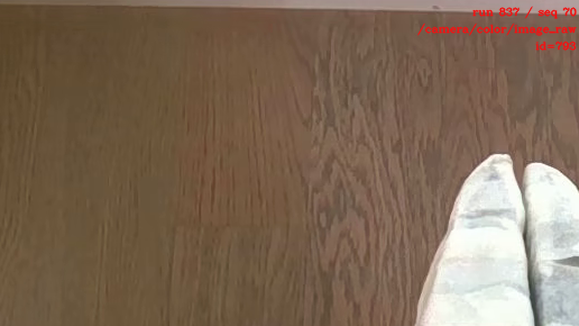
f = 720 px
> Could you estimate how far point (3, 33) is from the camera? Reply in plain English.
Depth: 0.810 m.
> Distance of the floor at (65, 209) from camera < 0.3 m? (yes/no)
no
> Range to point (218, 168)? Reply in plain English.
The camera is 0.733 m from point (218, 168).
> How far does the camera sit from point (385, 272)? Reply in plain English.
Approximately 0.674 m.
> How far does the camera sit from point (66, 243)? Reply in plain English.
0.738 m or so.
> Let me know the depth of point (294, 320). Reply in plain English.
The camera is 0.679 m from point (294, 320).
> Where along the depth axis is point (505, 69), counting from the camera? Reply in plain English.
Approximately 0.706 m.
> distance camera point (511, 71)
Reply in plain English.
It's roughly 0.704 m from the lens.
